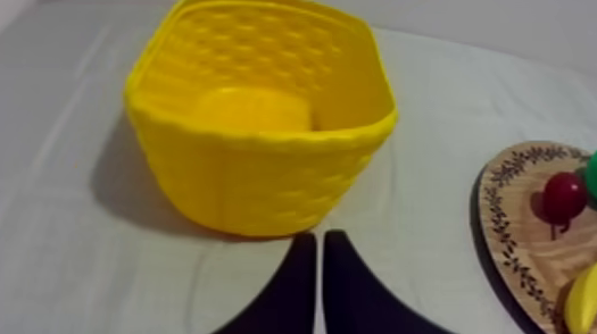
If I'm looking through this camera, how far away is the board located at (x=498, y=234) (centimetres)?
37.4 centimetres
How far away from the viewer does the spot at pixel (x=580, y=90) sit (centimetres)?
67.9 centimetres
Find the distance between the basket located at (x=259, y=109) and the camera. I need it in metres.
0.469 metres
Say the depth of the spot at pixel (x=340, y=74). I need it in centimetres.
44.0 centimetres
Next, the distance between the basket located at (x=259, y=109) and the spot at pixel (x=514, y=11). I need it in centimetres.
50.9 centimetres
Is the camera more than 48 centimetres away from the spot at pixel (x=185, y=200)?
no
